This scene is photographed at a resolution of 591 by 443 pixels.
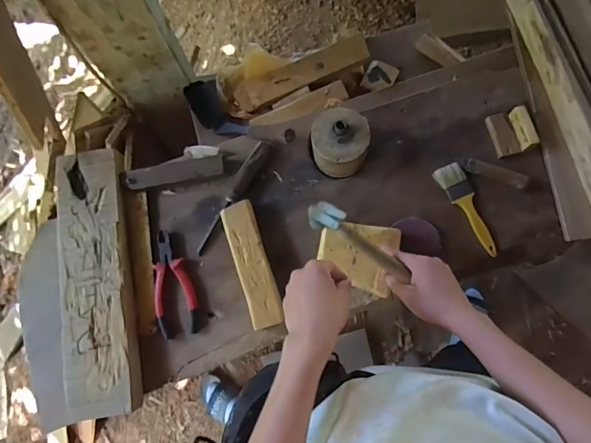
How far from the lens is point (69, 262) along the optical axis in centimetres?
70.4

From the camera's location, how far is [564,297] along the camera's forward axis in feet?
4.422

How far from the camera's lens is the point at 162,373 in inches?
27.14

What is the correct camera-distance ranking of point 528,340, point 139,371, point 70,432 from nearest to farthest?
point 139,371 → point 528,340 → point 70,432

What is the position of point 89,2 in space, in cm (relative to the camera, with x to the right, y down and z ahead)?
(-32.5, -34.8, 64.8)

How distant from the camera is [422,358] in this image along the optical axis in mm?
1321

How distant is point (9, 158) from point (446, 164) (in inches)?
103.01

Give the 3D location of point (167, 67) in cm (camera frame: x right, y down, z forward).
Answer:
(-26.4, -32.0, 83.6)

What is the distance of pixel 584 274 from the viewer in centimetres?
132.0

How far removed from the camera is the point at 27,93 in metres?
0.911

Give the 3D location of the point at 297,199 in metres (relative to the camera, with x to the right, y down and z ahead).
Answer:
(0.005, -0.041, 0.727)

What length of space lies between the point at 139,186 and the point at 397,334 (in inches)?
39.55

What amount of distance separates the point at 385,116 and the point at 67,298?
2.130 ft

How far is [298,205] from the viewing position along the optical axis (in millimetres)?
724

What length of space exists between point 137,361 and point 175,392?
864 mm

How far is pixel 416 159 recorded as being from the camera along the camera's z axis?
71.3cm

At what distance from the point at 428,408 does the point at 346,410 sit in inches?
3.44

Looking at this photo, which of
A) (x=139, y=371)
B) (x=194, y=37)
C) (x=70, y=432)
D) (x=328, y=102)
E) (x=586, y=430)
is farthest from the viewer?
(x=194, y=37)

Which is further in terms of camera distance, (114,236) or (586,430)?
(114,236)

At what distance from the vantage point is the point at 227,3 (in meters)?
1.921

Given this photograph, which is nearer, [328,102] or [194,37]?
[328,102]

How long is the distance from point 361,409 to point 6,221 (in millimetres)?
2473

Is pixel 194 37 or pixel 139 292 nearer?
pixel 139 292
